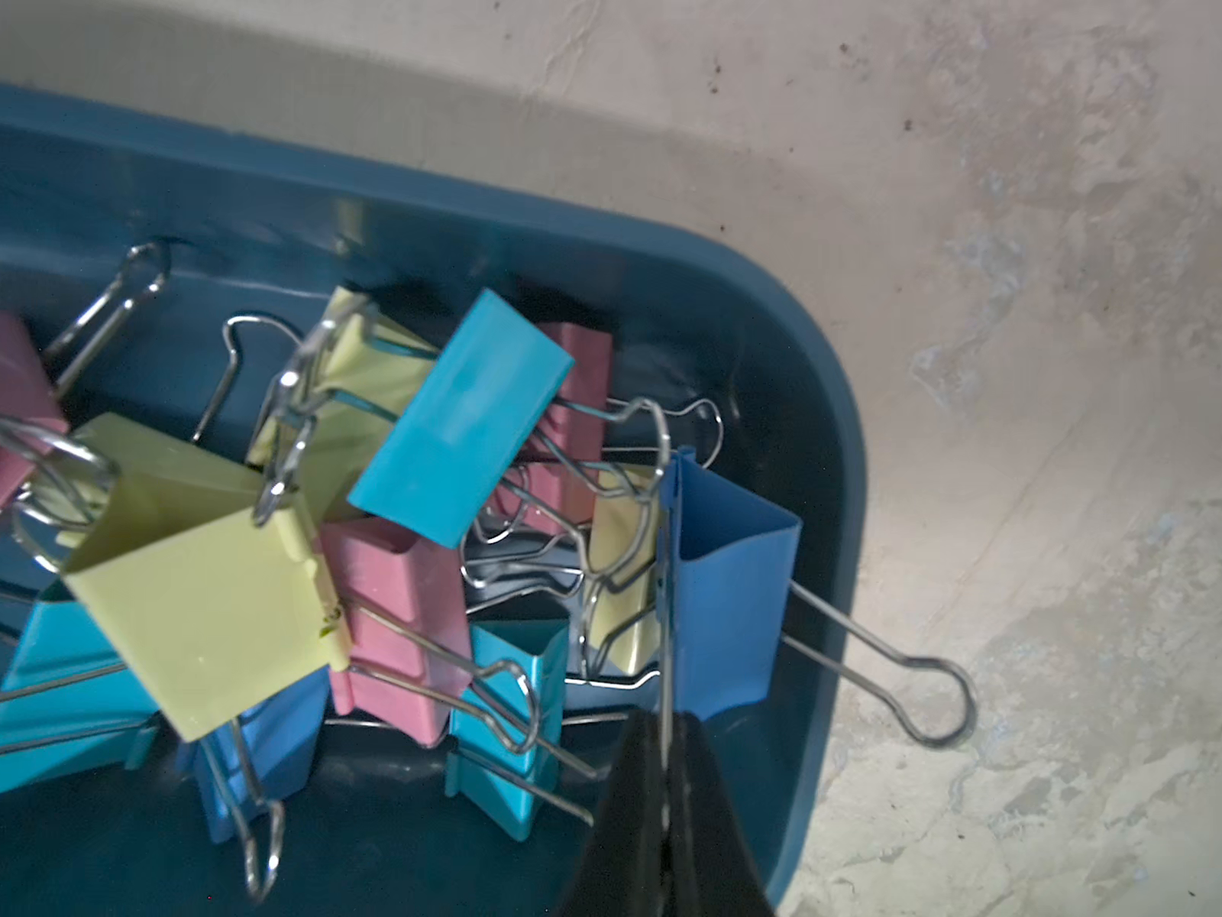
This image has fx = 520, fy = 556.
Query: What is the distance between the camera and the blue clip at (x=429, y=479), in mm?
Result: Somewhere near 113mm.
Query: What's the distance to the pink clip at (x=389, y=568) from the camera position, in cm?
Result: The depth is 12.2cm.
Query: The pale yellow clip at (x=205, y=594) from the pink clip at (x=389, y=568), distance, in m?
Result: About 0.033m, straight-line.
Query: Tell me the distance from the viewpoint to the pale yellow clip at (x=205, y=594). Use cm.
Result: 10.4cm, roughly.
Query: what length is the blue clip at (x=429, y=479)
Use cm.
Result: I'd guess 5.0cm.
